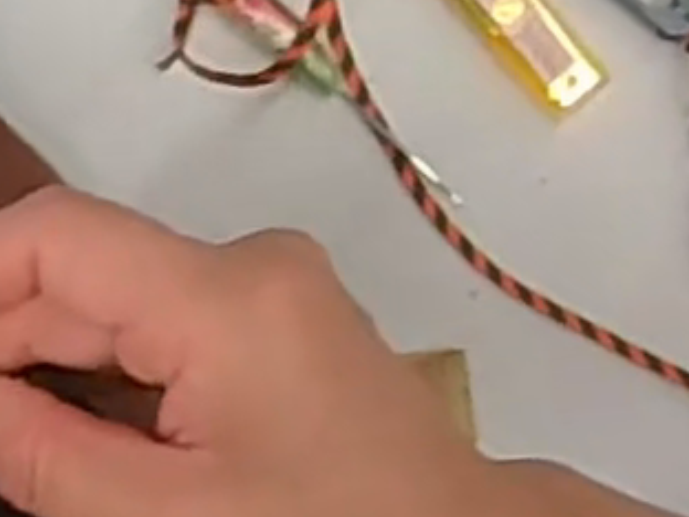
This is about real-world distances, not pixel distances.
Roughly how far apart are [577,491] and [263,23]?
0.198 metres

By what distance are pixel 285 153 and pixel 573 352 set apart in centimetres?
10.7

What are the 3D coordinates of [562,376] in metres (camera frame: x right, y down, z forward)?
(0.067, 0.036, 0.471)

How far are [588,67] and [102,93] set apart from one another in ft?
0.491

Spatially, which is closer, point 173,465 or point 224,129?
point 173,465

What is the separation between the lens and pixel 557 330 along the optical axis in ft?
1.549

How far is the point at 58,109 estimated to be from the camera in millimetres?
478

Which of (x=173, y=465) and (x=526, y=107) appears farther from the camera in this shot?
(x=526, y=107)

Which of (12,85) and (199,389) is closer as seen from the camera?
(199,389)

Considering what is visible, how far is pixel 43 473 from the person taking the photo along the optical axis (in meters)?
0.290

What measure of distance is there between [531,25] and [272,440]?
0.226 m

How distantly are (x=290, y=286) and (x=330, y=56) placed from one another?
201 millimetres

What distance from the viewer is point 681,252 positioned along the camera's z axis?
0.468 metres

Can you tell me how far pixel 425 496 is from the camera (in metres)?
0.301

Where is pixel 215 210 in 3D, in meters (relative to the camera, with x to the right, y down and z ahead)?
(-0.039, -0.015, 0.470)

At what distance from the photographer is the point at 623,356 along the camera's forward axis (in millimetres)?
471

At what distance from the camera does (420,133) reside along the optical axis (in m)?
0.475

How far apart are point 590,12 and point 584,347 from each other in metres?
0.104

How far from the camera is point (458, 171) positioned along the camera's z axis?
0.475 m

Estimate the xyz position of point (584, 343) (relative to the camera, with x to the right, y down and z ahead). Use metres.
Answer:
(0.074, 0.026, 0.471)

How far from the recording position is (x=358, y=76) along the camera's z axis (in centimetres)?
47.5
